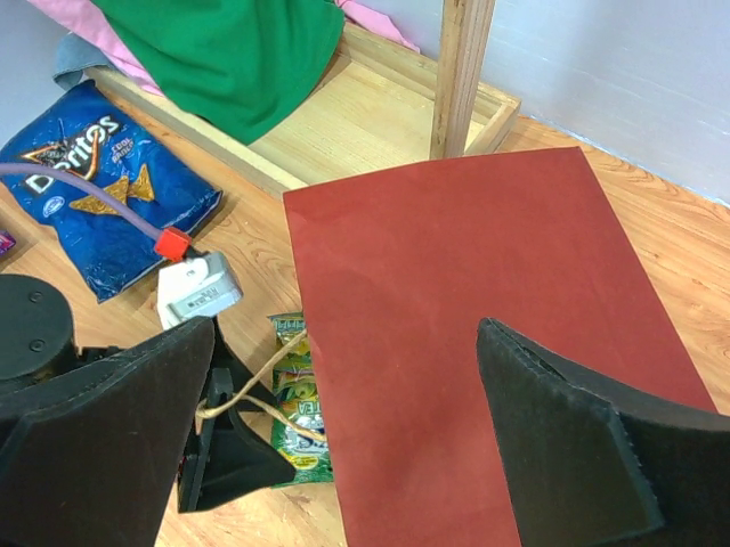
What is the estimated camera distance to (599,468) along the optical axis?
0.074 m

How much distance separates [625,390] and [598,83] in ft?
1.550

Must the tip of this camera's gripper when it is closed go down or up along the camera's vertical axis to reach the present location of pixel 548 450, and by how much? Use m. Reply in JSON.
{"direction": "down", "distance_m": 0.019}

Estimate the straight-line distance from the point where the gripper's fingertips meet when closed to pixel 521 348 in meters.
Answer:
0.059

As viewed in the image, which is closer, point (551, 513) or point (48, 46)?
point (551, 513)

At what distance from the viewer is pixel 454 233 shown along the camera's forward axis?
0.335 metres

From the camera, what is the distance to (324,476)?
1.284 ft

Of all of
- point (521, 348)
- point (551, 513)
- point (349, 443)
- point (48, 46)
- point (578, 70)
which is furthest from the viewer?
point (48, 46)

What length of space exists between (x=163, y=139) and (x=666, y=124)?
58.6cm

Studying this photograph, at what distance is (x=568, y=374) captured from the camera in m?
0.094

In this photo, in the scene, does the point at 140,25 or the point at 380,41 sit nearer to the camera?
the point at 140,25

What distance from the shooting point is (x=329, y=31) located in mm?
553

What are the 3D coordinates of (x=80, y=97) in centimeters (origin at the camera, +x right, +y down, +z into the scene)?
(-36.9, -22.7, 57.6)

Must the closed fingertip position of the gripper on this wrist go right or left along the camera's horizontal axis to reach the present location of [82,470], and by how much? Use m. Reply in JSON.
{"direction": "left", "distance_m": 0.045}

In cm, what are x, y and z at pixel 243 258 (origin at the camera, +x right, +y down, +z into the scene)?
(-13.4, -1.4, 50.5)

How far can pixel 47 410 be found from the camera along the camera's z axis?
0.073 m

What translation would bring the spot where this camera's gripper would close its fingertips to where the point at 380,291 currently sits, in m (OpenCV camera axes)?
(0.020, -0.005, 0.170)

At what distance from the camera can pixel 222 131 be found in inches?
21.39

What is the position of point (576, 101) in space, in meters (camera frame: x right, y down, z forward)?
(0.239, -0.188, 0.489)

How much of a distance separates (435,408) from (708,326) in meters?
0.328

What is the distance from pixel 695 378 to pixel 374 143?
0.397 meters

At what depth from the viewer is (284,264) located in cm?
49.7

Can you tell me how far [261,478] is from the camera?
0.319 metres

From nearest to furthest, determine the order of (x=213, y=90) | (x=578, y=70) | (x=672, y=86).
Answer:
(x=672, y=86)
(x=578, y=70)
(x=213, y=90)

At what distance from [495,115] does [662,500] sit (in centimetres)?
48.5

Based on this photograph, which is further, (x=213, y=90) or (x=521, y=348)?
(x=213, y=90)

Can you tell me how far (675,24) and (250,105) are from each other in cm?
43.7
